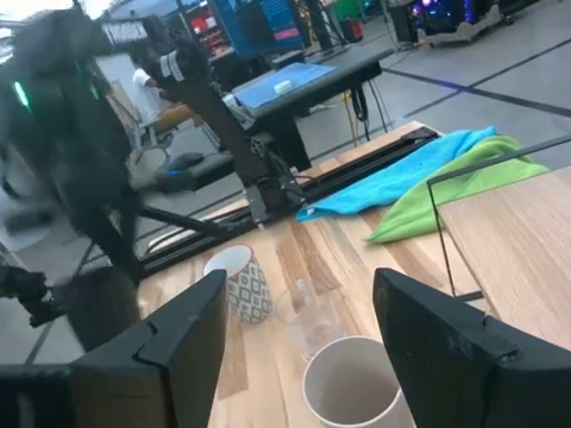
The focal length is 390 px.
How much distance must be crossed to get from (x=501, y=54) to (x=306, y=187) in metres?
3.752

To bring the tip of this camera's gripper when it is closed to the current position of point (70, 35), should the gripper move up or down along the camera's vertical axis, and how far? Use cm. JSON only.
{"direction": "up", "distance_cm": 18.7}

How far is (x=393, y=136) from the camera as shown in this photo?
0.998 meters

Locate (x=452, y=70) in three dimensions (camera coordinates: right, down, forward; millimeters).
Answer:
(1659, -1427, 3936)

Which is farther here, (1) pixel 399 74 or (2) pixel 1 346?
(1) pixel 399 74

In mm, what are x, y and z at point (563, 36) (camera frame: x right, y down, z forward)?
(2408, -1546, 3480)

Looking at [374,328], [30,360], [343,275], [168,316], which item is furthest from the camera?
[30,360]

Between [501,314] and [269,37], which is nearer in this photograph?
[501,314]

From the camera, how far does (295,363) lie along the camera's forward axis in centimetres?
51.8

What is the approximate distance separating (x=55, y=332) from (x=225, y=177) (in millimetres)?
2193

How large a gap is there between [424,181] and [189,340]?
2.361ft

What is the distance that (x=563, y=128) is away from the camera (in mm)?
2347

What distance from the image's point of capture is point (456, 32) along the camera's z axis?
4569mm

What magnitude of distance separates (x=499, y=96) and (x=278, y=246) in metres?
2.959

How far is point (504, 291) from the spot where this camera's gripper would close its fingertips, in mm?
267

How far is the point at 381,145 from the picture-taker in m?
0.979

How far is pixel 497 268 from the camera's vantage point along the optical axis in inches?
13.17

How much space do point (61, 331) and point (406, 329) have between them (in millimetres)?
3093

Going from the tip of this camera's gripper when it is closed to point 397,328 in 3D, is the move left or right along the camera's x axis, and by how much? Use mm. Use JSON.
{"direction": "right", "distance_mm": 22}

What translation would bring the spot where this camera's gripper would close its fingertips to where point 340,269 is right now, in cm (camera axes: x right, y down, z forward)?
(8.6, 7.2, 53.5)

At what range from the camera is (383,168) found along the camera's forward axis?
86.5cm

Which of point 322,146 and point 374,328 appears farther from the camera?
point 322,146

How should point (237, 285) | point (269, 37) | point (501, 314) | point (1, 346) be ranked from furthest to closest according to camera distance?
point (1, 346) → point (269, 37) → point (237, 285) → point (501, 314)

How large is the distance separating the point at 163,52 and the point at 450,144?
55.1 cm

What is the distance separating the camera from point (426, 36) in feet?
16.523

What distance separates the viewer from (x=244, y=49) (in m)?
1.387

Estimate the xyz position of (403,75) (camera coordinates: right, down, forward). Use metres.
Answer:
(1.339, -1.575, 4.473)
